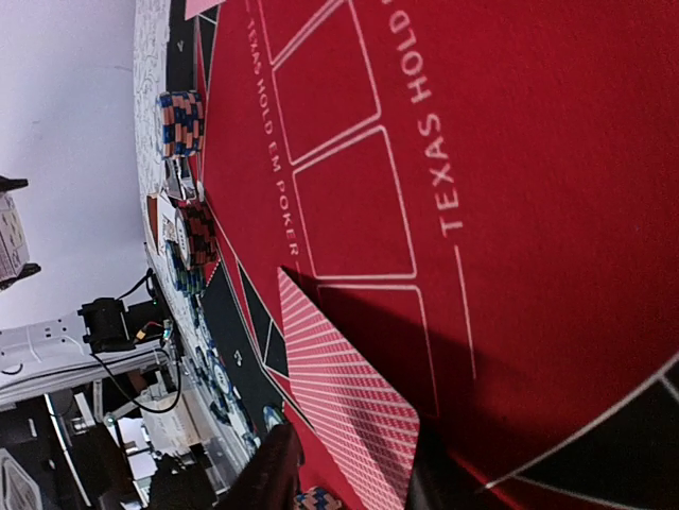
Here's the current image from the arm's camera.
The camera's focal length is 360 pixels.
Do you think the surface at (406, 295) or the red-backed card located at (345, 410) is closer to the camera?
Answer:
surface at (406, 295)
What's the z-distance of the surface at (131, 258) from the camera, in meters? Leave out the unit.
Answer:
0.714
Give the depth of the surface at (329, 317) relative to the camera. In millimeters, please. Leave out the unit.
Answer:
115
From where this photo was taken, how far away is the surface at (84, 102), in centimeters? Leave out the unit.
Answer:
52.4
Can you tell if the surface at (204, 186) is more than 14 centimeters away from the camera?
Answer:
yes
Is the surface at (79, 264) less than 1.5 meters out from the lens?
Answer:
yes
